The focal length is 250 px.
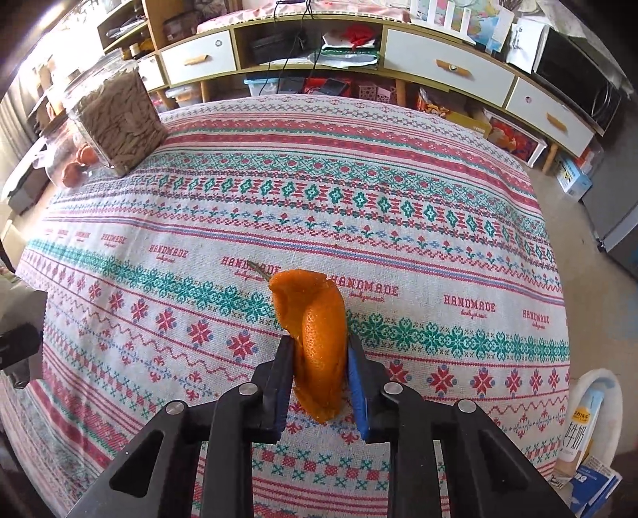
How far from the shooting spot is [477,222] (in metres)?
0.160

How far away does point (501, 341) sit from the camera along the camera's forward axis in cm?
12.2

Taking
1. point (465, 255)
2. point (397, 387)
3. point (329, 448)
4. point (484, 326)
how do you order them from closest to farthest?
1. point (397, 387)
2. point (329, 448)
3. point (484, 326)
4. point (465, 255)

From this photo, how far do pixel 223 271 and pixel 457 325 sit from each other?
0.148 meters

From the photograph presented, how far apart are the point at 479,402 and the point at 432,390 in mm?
34

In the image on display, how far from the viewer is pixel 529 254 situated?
15.8 cm

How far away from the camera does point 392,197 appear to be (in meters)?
0.171

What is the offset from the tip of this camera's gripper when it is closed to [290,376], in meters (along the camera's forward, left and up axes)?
(-0.036, 0.013, -0.002)

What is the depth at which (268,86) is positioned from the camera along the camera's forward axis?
0.720 metres

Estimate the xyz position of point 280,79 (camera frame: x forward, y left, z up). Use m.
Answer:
(0.697, 0.156, 0.773)

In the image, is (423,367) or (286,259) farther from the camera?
(286,259)

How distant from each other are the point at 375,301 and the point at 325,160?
125mm

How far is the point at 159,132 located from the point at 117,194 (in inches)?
3.54

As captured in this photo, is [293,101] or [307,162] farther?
[293,101]

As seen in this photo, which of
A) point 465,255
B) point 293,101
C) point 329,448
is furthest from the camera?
point 293,101

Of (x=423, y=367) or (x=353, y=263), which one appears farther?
(x=353, y=263)

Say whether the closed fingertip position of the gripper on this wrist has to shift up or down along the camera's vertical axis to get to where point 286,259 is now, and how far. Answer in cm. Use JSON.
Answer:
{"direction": "up", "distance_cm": 4.9}

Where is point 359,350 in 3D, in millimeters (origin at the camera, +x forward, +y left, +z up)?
(105, -17, -31)

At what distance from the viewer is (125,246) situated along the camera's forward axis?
0.154 meters

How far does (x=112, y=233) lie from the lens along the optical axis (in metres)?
0.158

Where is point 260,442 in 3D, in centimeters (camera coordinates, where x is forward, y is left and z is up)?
(6.5, 1.9, -5.2)

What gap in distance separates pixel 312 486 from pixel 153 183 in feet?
0.872

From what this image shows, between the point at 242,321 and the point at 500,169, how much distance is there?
0.962 ft

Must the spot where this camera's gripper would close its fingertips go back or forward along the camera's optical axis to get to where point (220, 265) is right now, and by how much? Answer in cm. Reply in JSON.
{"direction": "forward", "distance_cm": 1.9}

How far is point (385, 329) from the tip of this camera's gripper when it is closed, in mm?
36

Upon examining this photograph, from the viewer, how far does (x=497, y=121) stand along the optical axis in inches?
25.02

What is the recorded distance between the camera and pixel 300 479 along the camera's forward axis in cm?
9.6
